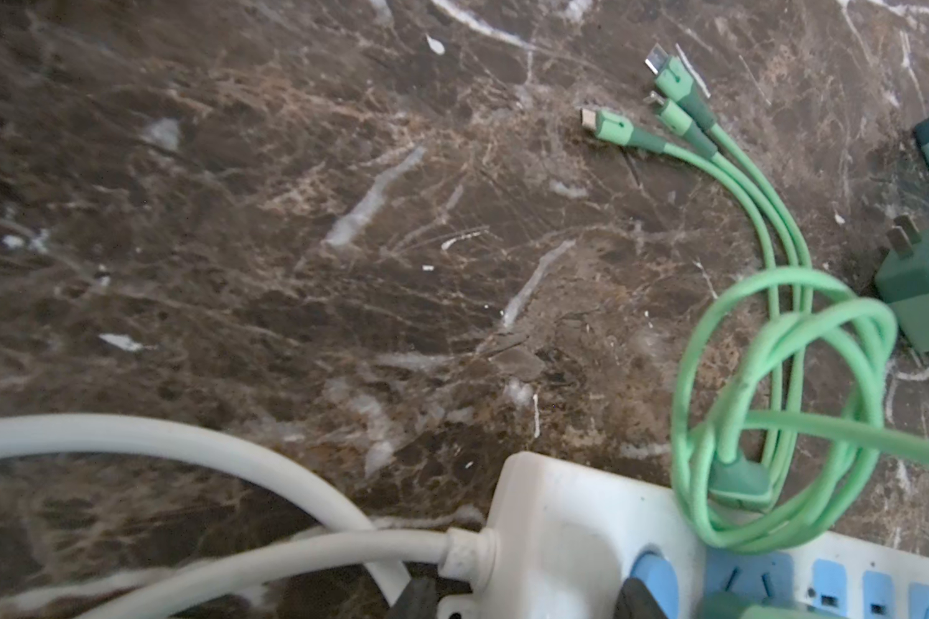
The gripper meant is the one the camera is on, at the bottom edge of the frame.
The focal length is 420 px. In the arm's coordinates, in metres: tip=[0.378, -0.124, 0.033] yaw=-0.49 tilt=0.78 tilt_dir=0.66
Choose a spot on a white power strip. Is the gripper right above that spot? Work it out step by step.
White power strip: at (576, 519)
Going straight down, the gripper lands at: (520, 607)
Error right in the image ≈ 0.011 m
Error up in the image ≈ 0.017 m
Image right, in the arm's axes = (cos(yaw), sin(yaw)) = (cos(-0.49), sin(-0.49)) = (0.882, -0.471)
Image up, in the arm's axes = (-sin(yaw), cos(yaw)) = (0.471, 0.882)
Move = error right × image right + error up × image up = 0.011 × (0.882, -0.471) + 0.017 × (0.471, 0.882) = (0.018, 0.010) m
Goal = tip + move = (0.378, -0.124) + (0.018, 0.010) = (0.396, -0.114) m
Length of the move = √(0.018² + 0.010²) = 0.021 m
Lined up (within 0.02 m)? 0.021 ≥ 0.02, so no
